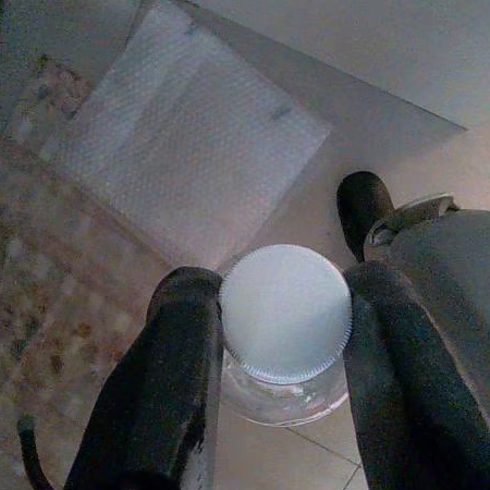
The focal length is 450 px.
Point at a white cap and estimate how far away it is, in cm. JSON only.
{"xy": [284, 294], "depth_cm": 8.6}
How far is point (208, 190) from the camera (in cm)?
61.0
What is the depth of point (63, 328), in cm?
69.4
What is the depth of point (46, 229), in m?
0.67
